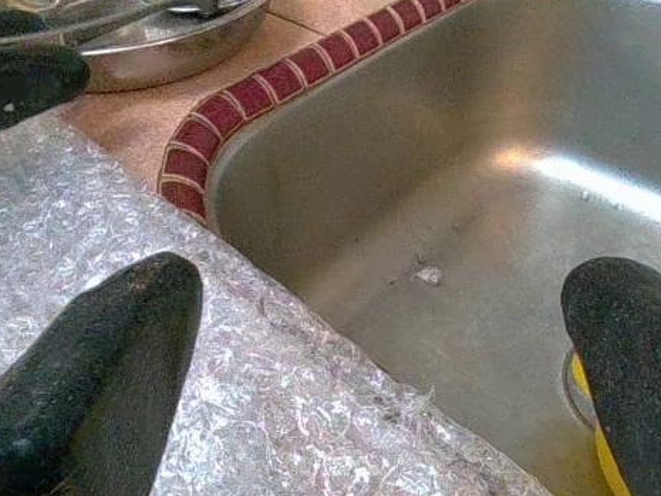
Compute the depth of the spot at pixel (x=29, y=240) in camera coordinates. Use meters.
Estimated at 0.169 m.
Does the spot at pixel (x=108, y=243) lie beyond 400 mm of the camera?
no
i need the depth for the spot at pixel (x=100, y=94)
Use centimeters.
The spot at pixel (x=100, y=94) sits about 25.9 cm away.
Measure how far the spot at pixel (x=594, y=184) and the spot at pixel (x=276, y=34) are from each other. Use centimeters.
That's roughly 26.0 cm.
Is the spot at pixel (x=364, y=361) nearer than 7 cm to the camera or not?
no
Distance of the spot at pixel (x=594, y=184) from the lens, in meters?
The spot at pixel (x=594, y=184) sits about 0.413 m away.
